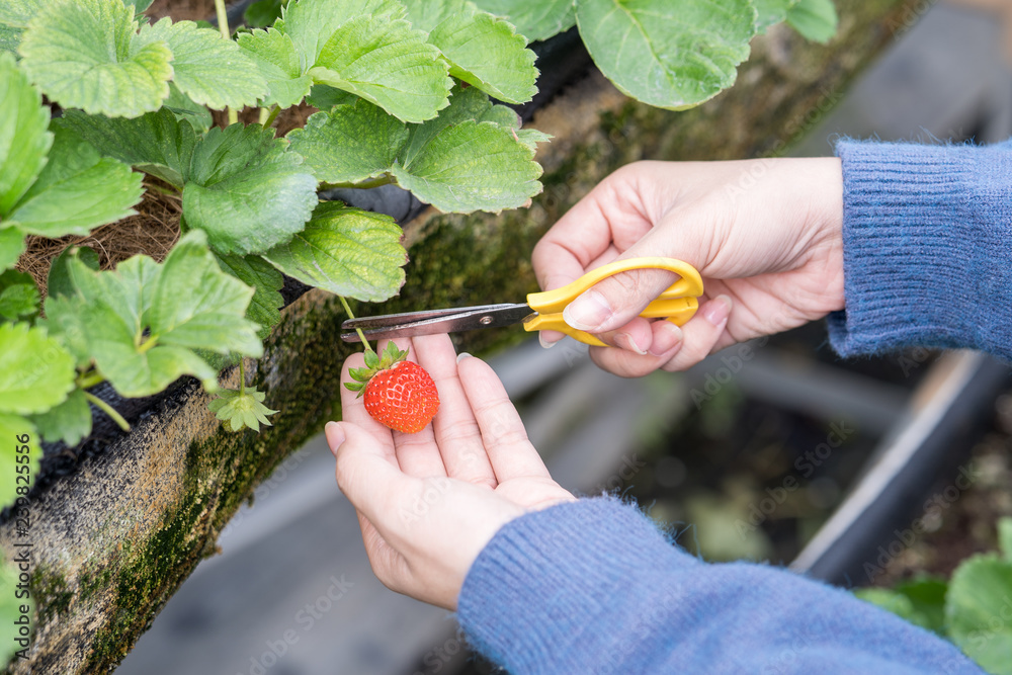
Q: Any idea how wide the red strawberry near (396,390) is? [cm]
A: Approx. 2.9 centimeters
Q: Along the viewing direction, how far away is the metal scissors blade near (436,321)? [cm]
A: Approx. 46.2 centimeters
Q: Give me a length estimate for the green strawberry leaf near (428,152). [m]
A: Approx. 0.101 meters
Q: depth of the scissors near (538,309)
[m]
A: Approx. 0.478 meters
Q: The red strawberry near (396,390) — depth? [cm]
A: Approx. 43.2 centimeters
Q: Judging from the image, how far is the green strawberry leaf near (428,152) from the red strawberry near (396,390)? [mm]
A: Approx. 100 millimeters
